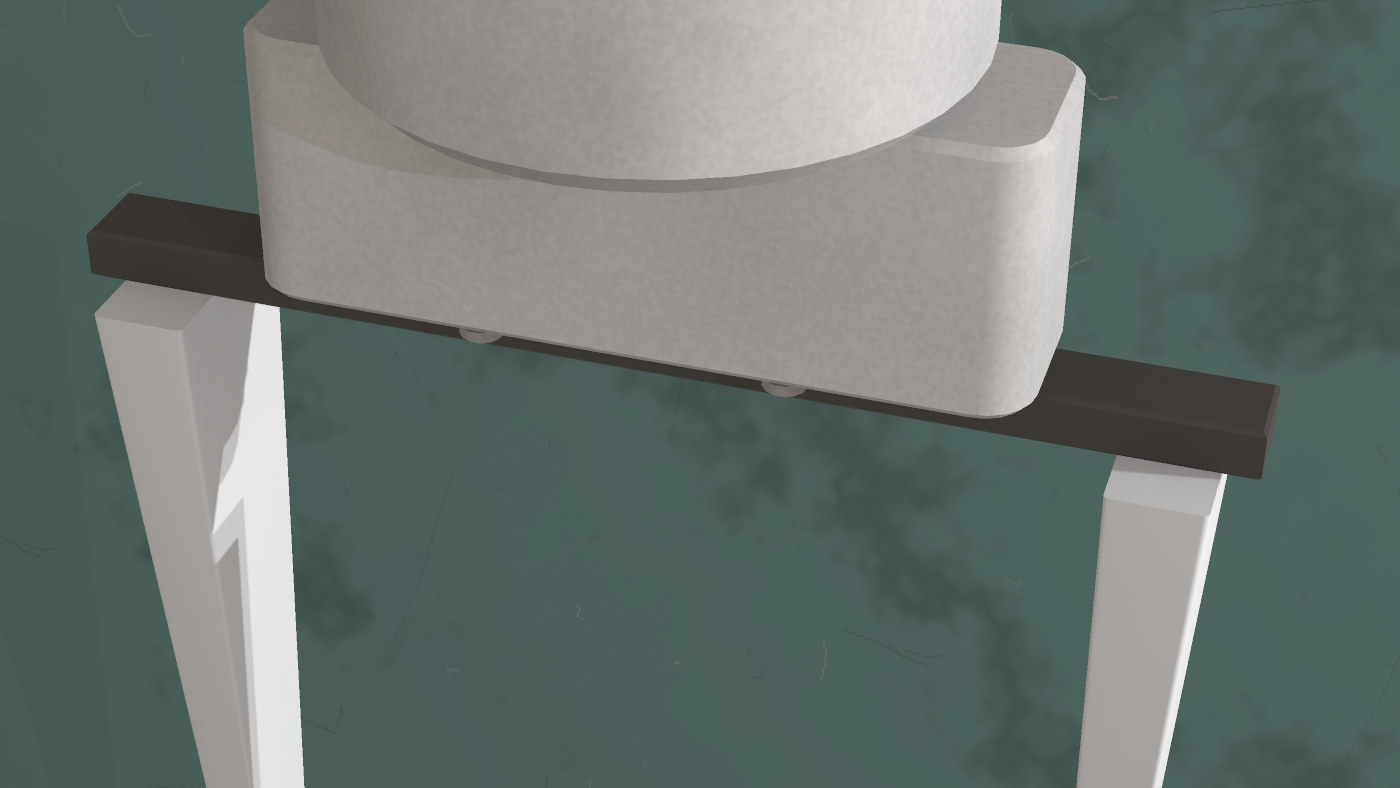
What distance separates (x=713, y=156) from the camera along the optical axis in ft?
0.843

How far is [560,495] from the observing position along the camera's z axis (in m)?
0.790

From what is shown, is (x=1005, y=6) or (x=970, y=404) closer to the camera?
(x=970, y=404)

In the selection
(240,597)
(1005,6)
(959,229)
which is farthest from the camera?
(1005,6)

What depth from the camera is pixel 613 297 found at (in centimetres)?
29.1

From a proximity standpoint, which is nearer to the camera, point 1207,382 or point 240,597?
point 1207,382

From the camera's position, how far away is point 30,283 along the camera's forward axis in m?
0.821

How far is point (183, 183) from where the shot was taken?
79.8 centimetres

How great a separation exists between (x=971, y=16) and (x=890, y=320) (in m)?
0.033

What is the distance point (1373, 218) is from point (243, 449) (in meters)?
0.437

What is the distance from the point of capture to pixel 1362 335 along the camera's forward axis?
71.3cm

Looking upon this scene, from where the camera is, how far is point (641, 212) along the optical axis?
285 mm

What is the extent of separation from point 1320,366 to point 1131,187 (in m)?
0.067

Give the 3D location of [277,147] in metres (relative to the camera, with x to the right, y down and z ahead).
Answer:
(-0.044, -0.026, 0.295)

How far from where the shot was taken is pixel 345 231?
0.297 meters

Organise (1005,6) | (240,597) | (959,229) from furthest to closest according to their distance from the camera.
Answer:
1. (1005,6)
2. (240,597)
3. (959,229)

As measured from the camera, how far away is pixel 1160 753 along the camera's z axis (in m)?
0.304

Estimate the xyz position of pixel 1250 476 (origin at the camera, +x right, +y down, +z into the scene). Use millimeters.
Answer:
(57, 8, 288)

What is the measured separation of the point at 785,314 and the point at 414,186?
0.135 ft

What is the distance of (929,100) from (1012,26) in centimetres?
46.0

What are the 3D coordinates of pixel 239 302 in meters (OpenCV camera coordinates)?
(-0.053, -0.011, 0.325)
